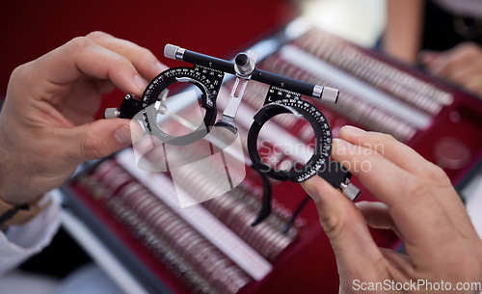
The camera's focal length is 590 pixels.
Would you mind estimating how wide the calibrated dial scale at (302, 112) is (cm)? 4.7
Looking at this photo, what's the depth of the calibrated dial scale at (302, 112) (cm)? 32.9
